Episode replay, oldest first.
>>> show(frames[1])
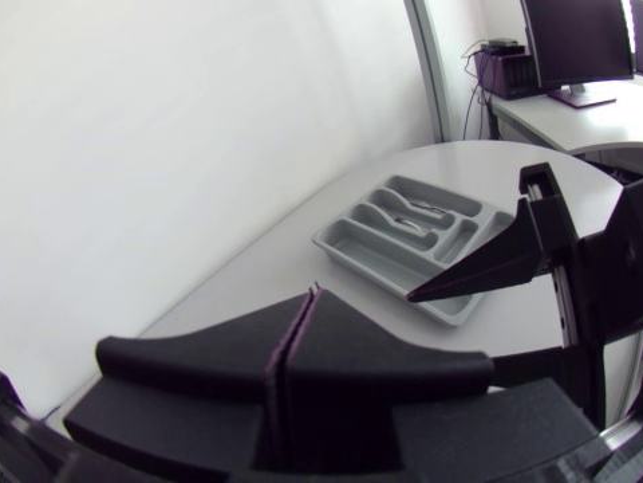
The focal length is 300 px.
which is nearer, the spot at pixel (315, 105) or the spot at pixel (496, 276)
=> the spot at pixel (496, 276)
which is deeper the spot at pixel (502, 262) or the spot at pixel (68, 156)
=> the spot at pixel (68, 156)
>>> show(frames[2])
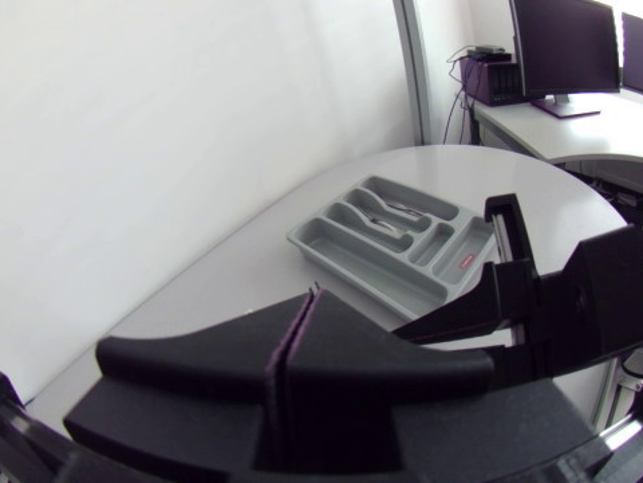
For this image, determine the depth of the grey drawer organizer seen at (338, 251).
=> 64.6 cm
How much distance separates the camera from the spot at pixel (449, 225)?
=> 56.1 cm
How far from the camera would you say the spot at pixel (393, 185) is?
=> 70.9 cm
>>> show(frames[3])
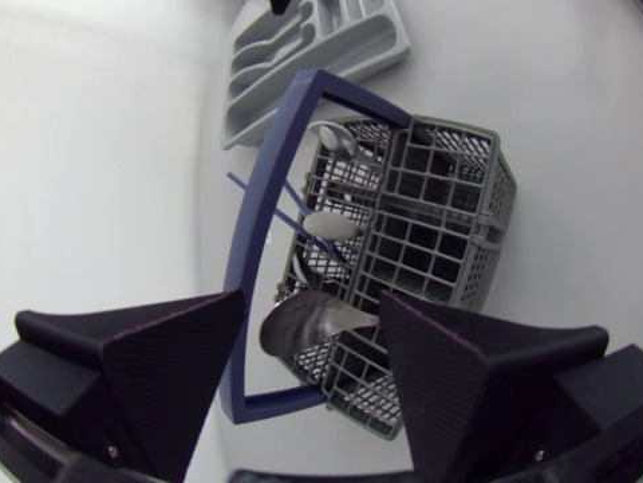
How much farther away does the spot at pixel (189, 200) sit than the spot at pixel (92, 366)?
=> 64.6 cm
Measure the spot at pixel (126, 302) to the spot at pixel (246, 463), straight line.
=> 41.7 cm
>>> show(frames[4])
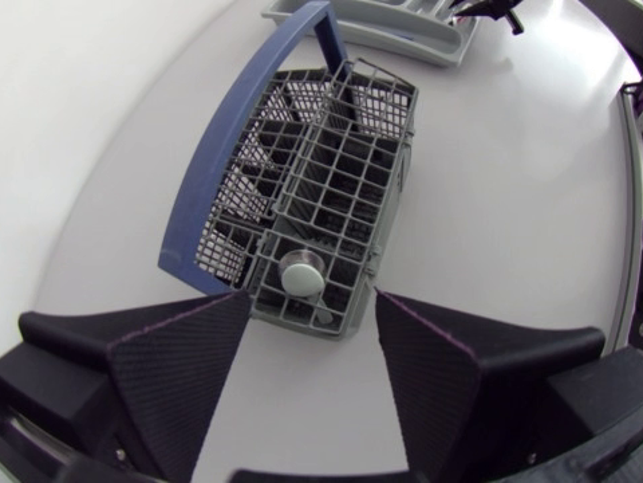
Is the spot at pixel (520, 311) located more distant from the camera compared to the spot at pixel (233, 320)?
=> yes
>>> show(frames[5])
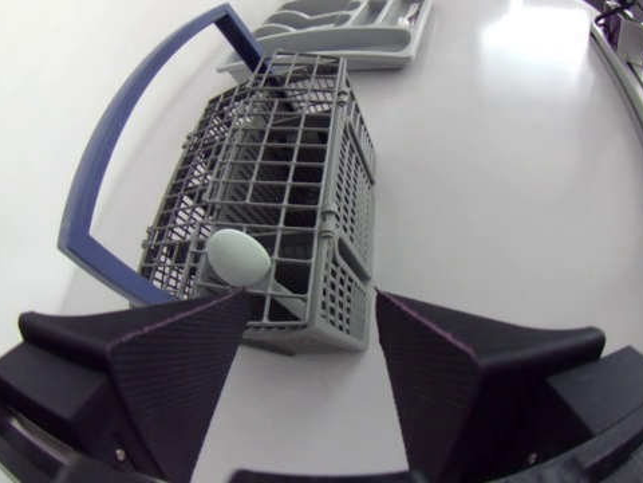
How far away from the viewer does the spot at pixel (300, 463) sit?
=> 20.6 cm
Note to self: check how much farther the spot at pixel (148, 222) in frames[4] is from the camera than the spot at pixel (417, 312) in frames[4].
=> 36.0 cm
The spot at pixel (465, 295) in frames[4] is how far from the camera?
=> 31.2 cm
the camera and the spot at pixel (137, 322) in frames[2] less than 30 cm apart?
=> no
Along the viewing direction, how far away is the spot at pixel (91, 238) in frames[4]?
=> 45.4 cm
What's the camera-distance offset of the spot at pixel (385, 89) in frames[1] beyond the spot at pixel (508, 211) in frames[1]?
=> 47.3 cm
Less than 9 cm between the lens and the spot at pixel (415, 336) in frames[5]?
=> yes
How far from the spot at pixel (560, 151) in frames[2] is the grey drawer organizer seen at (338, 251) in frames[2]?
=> 79.5 cm
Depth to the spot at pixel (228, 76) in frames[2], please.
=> 65.2 cm
